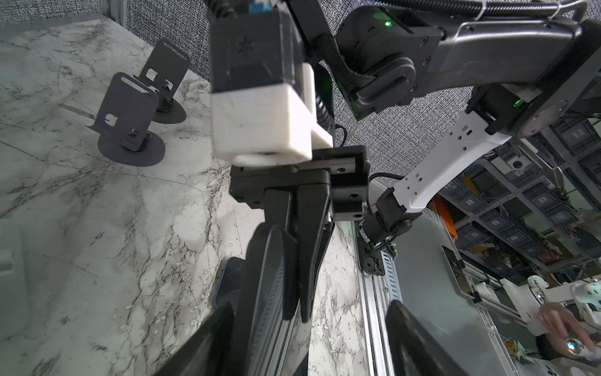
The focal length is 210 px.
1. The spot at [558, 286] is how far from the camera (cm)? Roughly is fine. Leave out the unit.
74
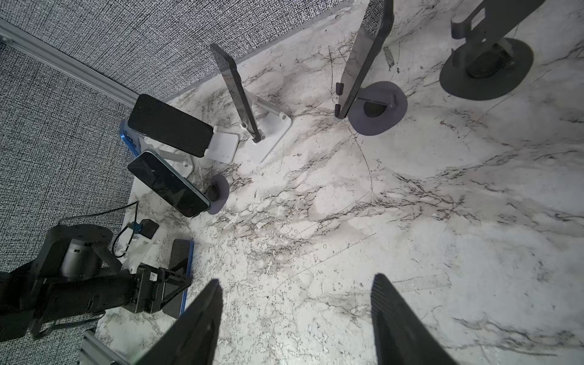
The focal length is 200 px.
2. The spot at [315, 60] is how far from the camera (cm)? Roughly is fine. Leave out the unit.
41
